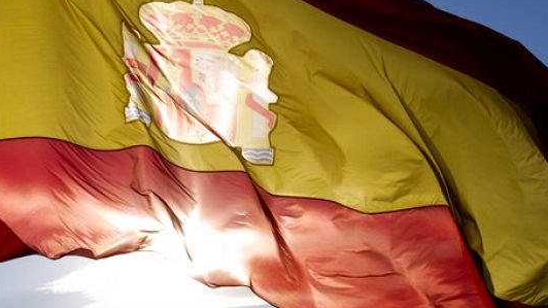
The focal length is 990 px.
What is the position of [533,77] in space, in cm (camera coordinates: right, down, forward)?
(275, -82, 1073)

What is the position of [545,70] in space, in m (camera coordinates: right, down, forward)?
(2.90, -0.90, 10.81)

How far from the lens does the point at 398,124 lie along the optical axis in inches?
388

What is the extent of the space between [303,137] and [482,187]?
1.86 metres

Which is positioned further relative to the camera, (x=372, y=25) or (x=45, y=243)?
(x=372, y=25)

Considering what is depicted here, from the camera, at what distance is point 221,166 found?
30.5ft

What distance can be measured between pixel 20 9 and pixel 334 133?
3234mm

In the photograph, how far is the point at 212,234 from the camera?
356 inches

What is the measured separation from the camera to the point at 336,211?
941 centimetres

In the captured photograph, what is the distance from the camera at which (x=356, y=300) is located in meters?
9.22

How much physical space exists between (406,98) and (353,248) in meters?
1.74

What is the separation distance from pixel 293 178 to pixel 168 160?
4.02ft

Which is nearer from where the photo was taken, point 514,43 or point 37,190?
point 37,190

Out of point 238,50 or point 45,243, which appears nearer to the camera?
point 45,243

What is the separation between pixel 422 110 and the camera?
10112 millimetres

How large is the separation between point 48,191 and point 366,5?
13.1ft

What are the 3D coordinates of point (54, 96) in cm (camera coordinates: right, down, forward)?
(-191, -50, 845)

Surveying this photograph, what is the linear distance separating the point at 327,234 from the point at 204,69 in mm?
1953

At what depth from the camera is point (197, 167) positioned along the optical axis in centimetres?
921

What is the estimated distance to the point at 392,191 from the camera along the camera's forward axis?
956cm

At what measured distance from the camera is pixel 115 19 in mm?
9078
